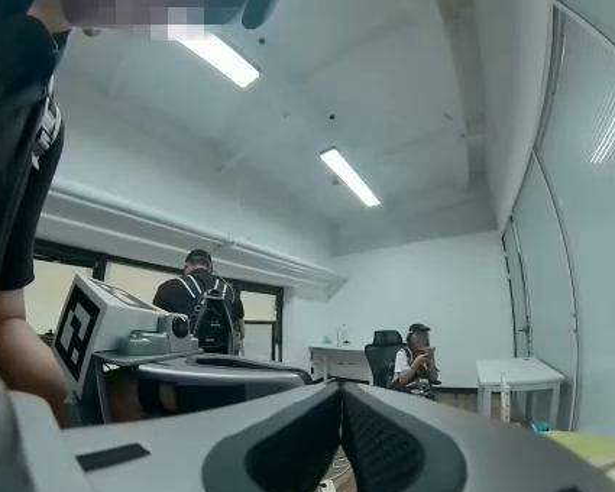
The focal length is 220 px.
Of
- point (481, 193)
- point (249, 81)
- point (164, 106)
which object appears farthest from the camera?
point (481, 193)

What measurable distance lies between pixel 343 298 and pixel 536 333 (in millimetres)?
3139

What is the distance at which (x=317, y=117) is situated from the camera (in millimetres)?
2365

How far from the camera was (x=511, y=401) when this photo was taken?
5.204ft

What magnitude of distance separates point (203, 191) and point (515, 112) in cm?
322.1

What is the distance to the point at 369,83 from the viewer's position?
194.9 cm

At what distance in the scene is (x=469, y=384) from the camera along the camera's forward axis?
7.543ft

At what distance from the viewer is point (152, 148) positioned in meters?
2.14

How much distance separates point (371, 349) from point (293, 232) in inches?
88.69

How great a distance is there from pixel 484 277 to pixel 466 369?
1.46 m

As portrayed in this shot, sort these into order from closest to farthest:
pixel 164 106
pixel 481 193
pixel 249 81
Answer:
pixel 249 81 → pixel 164 106 → pixel 481 193

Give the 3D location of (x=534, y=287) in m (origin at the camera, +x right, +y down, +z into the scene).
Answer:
(2.163, 0.326, 1.396)

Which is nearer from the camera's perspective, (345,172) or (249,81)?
(249,81)

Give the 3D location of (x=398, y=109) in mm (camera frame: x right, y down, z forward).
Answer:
(977, -1593, 2179)

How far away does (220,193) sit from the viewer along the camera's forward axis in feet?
8.95

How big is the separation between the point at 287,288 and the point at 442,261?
2.65m

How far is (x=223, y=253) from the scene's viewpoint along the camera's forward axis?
246.4cm

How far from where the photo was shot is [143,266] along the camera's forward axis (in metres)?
2.25

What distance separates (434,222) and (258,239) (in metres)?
2.88

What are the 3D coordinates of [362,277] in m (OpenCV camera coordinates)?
(1.022, 0.574, 3.930)

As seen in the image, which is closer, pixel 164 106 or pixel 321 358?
pixel 164 106

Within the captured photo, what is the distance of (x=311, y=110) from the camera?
2293 mm

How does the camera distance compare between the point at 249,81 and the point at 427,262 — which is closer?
the point at 249,81
